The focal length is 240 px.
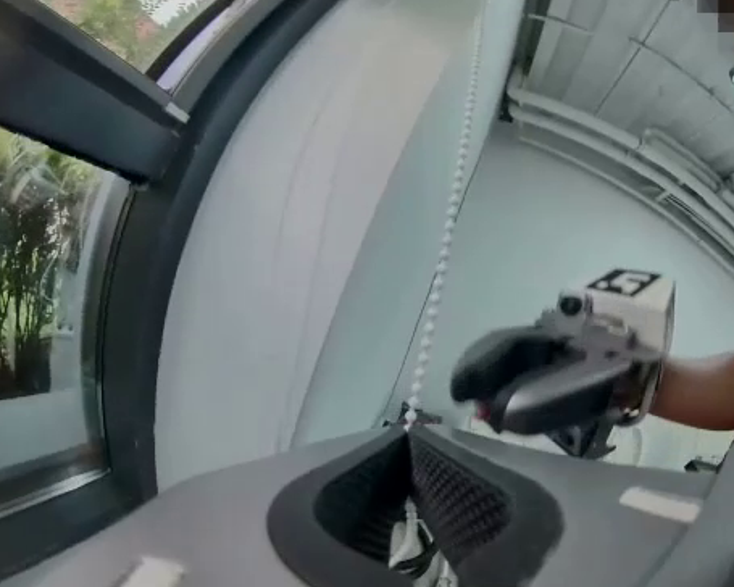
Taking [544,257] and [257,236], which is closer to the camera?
[257,236]

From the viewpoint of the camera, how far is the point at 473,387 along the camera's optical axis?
127 mm

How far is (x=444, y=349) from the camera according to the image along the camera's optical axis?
1599 mm

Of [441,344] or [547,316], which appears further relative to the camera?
[441,344]

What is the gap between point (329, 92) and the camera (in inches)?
9.01

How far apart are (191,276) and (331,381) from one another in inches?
8.15

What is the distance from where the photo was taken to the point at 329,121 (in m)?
0.22

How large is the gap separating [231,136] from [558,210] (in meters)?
2.05

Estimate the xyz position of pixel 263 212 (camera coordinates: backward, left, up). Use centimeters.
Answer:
(-23.7, 10.4, 8.2)

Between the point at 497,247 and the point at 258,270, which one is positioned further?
the point at 497,247

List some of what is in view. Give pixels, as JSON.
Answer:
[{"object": "chain", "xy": [447, 234]}]

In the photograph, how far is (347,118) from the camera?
217mm

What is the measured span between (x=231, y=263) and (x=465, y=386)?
247 millimetres

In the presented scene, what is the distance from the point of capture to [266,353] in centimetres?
22.3

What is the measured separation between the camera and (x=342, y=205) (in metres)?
0.21

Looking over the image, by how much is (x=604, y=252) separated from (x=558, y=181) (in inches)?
26.26

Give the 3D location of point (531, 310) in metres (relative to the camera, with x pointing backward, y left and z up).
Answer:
(-1.467, -1.148, -0.109)

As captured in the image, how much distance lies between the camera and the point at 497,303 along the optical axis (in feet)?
5.04
